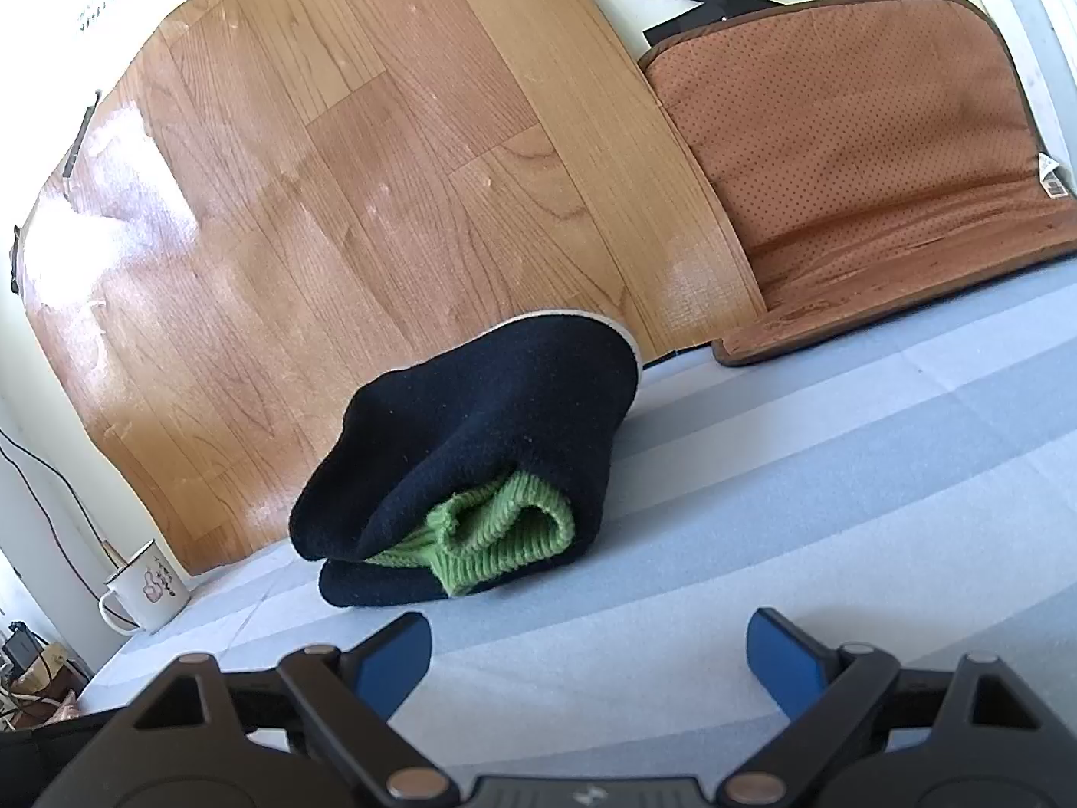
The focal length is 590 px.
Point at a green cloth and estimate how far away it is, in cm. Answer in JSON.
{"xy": [504, 526], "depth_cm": 23.9}
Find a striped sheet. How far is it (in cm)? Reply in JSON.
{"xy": [989, 467], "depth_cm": 17.8}
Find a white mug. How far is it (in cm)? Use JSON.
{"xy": [149, 592], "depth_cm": 54.5}
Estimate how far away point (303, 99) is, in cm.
39.1
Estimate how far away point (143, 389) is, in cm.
54.3
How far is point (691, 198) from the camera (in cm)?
41.6
